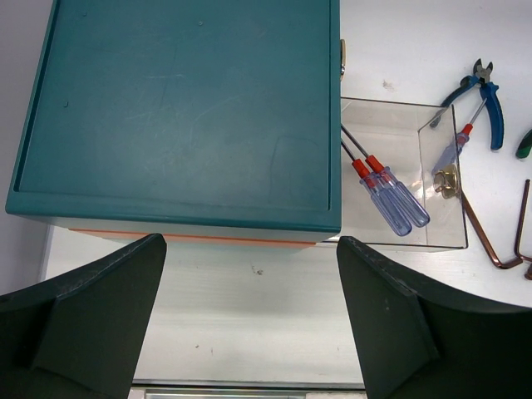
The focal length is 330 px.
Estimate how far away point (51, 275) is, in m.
0.432
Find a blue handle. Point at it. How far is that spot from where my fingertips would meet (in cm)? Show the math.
Where the fingertips would meet: at (250, 242), depth ~ 14.9 cm
Blue handle: at (488, 91), depth ~ 50.4 cm
Ahead = object depth - fingertip depth = 50.4 - 14.9 = 35.5 cm
Right of the fingertips ~ 36.1 cm
Down from the fingertips ~ -19.6 cm
Total distance = sqrt(ahead**2 + right**2 + down**2) = sqrt(35.5**2 + 36.1**2 + (-19.6)**2) = 54.3 cm
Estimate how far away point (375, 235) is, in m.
0.457
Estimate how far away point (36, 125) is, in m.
0.223
